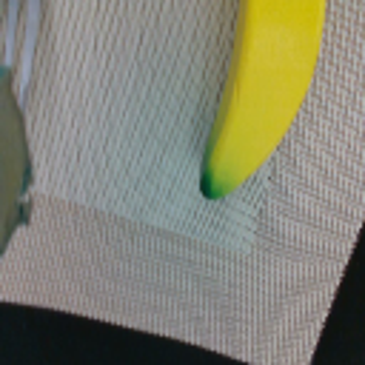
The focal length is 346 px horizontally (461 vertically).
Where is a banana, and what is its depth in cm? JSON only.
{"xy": [266, 86], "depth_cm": 9.4}
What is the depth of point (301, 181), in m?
0.132
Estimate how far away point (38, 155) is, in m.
0.129
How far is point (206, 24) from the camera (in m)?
0.114
